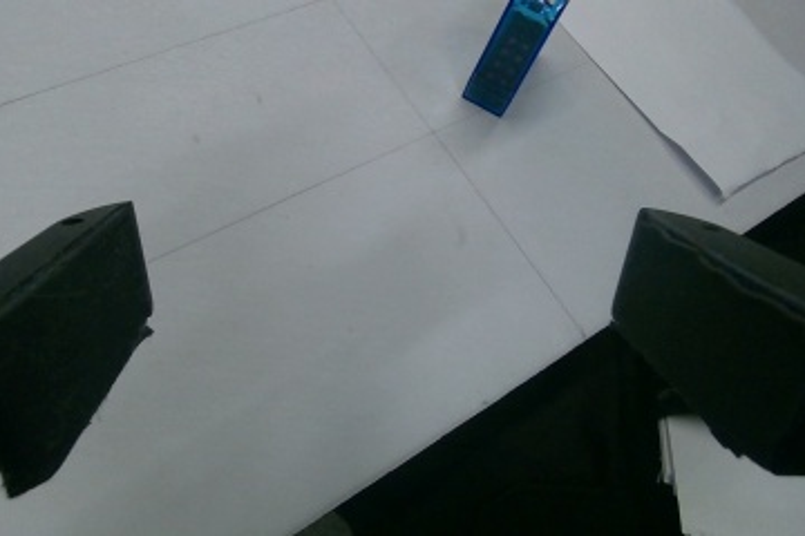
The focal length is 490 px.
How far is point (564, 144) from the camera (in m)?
0.220
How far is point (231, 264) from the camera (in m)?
0.180
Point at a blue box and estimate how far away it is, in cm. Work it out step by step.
Location: (506, 50)
Endpoints: (491, 36), (532, 59)
Span in the image = sqrt((532 - 491)^2 + (59 - 36)^2) = 47 px
Actual span ≈ 1.9 cm
Depth = focal length * actual span / span in the image = 490 * 1.9 / 47 = 19.8 cm
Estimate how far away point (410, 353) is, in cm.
17.5
